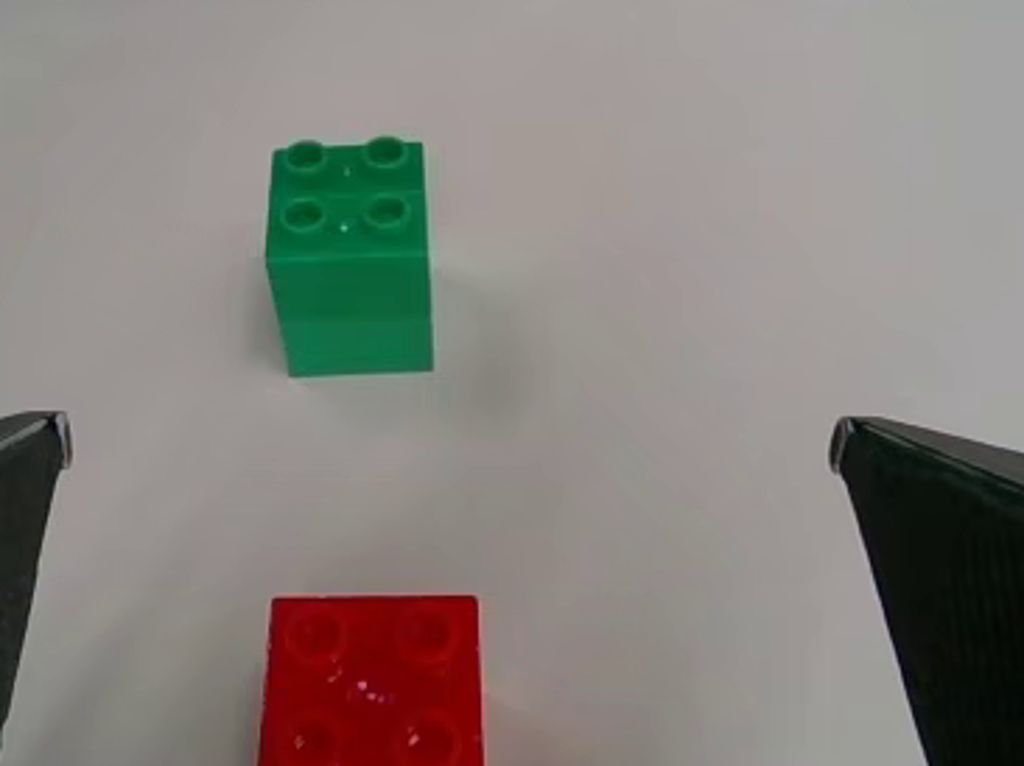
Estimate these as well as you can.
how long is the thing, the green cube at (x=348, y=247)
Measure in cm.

4 centimetres

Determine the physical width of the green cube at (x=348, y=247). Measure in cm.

3 centimetres

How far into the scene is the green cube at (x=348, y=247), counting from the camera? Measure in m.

0.19 metres

